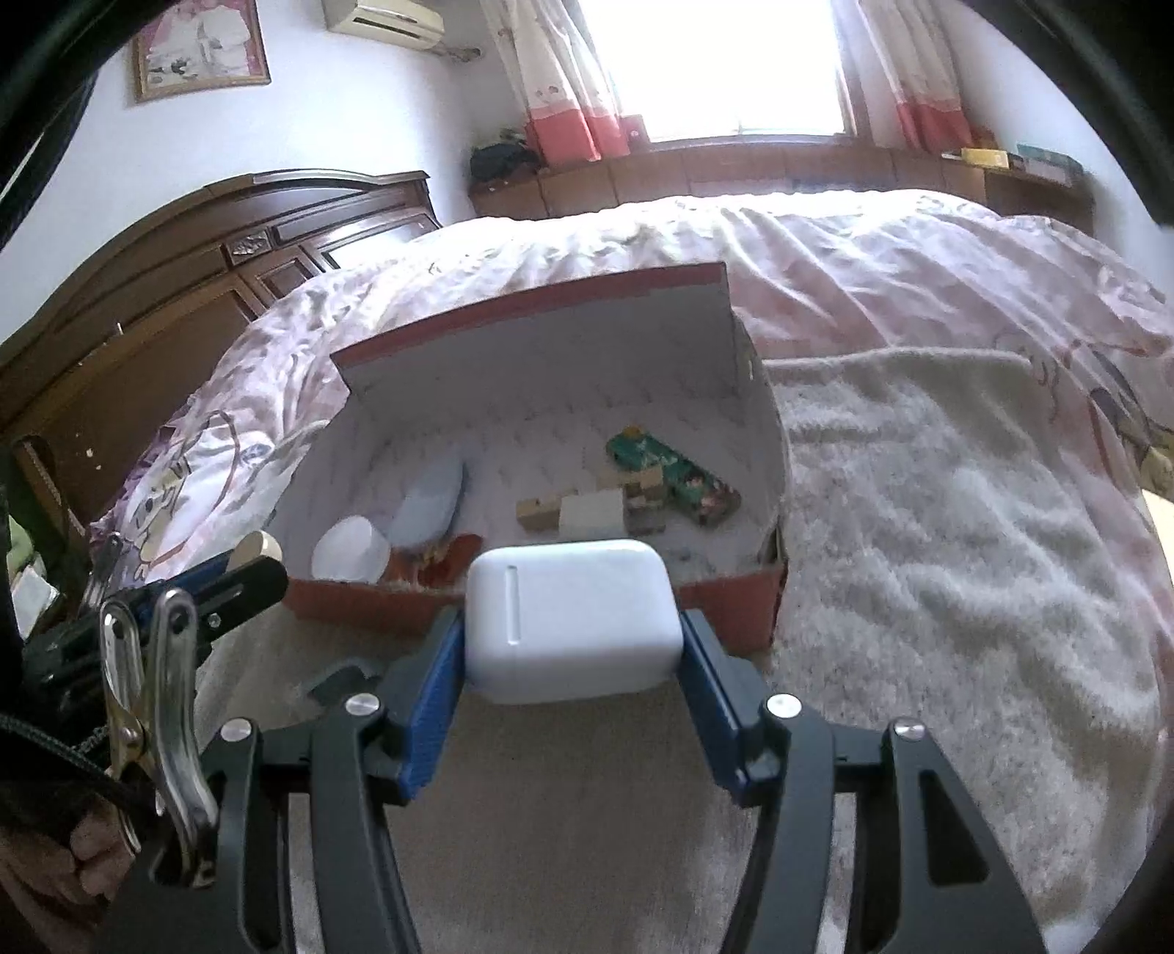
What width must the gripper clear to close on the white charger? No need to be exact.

I'd estimate 2 inches.

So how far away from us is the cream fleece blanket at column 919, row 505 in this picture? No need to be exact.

Roughly 7 inches from the viewpoint.

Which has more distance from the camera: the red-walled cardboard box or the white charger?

The red-walled cardboard box is deeper.

